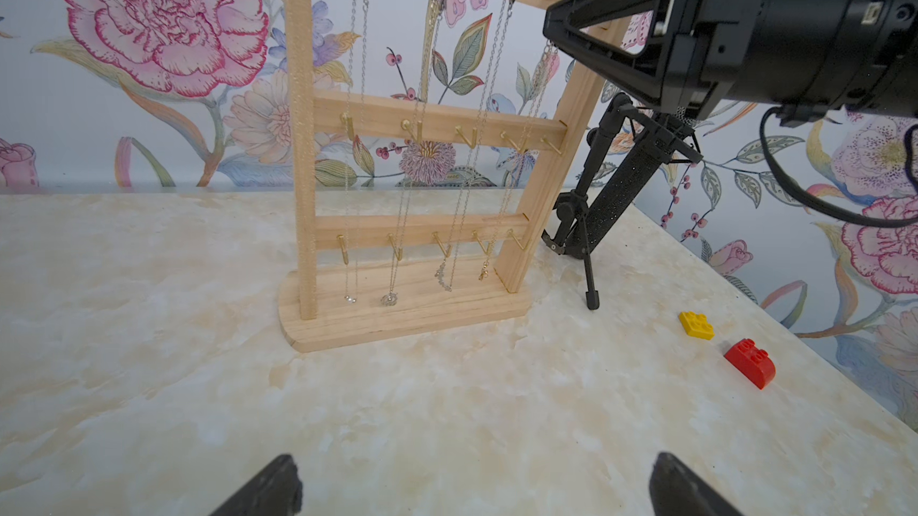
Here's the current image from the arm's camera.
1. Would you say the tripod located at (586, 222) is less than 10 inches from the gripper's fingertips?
Nope
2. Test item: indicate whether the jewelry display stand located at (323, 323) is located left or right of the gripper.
left
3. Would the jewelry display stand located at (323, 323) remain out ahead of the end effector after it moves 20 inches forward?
Nope
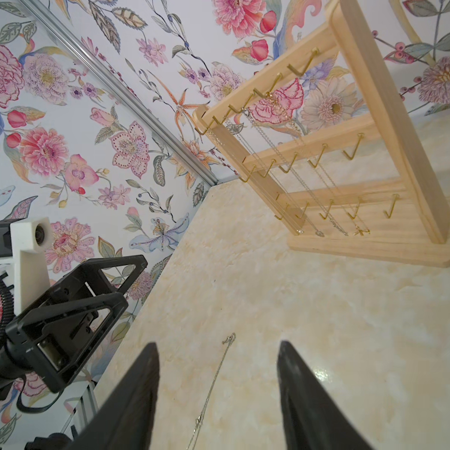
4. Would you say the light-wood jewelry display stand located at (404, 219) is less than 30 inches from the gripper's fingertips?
Yep
